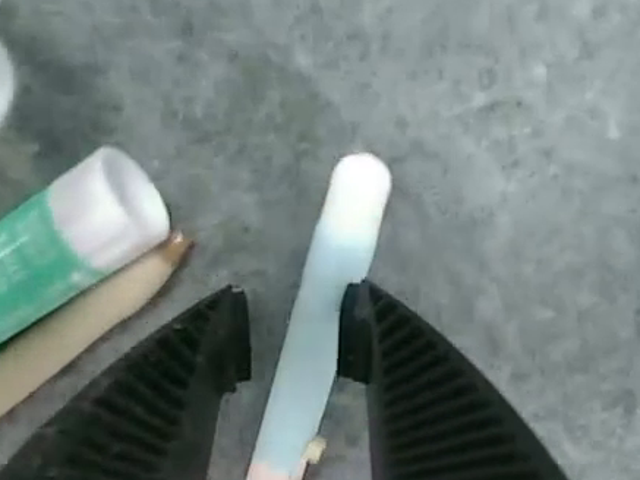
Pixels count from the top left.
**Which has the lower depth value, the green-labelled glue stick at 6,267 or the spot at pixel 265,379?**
The green-labelled glue stick at 6,267 is the nearer one.

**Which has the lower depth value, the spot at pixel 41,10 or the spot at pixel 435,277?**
The spot at pixel 41,10 is the nearer one.

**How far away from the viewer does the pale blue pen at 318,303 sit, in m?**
The pale blue pen at 318,303 sits about 0.135m away.

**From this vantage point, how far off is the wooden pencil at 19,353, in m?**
0.134m or so.

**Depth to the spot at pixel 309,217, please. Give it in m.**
It's 0.131m away.

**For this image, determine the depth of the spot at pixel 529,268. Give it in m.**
Depth: 0.136m.

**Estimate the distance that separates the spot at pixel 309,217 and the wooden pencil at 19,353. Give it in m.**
Around 0.065m.

